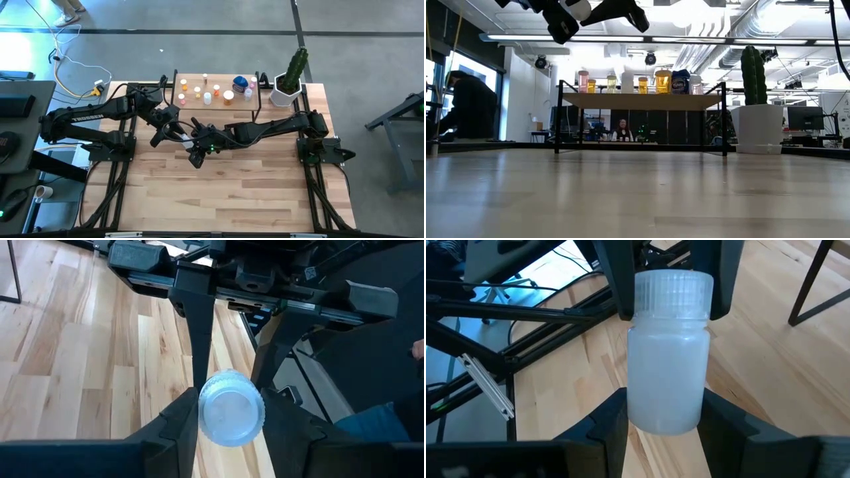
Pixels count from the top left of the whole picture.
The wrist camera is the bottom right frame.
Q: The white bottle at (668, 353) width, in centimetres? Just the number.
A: 3.2
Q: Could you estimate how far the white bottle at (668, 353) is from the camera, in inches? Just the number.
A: 3.2
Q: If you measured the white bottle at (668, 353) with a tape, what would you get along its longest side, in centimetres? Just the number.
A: 6.4
